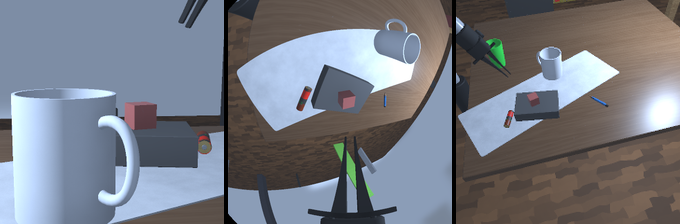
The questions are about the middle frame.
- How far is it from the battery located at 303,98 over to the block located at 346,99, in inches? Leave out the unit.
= 4.4
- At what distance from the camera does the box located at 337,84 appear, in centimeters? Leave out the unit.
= 24.0
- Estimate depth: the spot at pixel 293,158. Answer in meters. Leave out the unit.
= 1.618
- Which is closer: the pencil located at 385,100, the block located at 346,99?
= block
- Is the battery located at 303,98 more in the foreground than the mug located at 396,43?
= no
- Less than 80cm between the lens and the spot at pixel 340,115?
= yes
